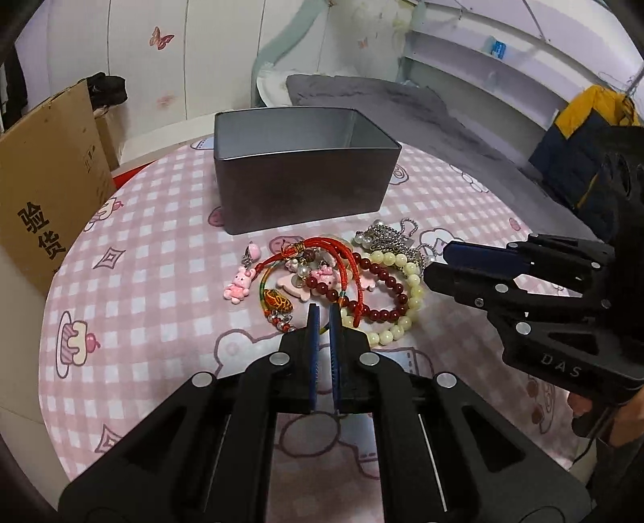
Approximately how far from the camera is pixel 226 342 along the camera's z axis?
0.431 ft

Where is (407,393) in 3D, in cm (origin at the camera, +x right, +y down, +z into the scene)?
(2.4, 4.2, 6.0)

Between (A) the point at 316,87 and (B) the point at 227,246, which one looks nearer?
(B) the point at 227,246

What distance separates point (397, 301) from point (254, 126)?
0.648 feet

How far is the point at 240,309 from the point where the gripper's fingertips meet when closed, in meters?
0.054

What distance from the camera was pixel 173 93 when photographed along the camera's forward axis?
2.950 ft

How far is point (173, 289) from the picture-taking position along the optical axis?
5.72 inches

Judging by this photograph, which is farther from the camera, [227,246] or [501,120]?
[501,120]

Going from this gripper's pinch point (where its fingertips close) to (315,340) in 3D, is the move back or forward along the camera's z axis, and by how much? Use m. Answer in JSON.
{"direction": "back", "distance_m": 0.038}

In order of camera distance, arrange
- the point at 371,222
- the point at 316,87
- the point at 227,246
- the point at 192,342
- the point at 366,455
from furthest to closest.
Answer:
the point at 316,87, the point at 371,222, the point at 227,246, the point at 192,342, the point at 366,455

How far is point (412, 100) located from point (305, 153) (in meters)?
1.426

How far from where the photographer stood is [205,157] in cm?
25.1

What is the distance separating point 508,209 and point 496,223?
0.072 metres

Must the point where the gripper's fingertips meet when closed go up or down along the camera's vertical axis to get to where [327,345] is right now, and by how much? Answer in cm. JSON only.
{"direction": "down", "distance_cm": 2.3}

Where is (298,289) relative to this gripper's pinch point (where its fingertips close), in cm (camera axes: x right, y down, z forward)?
(-1.6, -0.8, 2.9)

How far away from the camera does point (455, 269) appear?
0.393 feet

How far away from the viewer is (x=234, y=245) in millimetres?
179

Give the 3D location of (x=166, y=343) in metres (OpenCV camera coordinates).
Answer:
(-0.095, 0.058, 0.121)

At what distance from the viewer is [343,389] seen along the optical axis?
0.068m

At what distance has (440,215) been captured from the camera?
242 millimetres

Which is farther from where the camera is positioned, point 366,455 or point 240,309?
point 240,309

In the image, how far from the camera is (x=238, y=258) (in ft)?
0.564

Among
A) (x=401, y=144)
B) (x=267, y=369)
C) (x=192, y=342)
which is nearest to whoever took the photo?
(x=267, y=369)

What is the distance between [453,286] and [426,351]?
5.5 centimetres

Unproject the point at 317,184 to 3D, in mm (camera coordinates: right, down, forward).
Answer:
(-5, -46, 178)

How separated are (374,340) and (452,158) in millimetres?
910

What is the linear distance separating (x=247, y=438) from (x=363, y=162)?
17.9cm
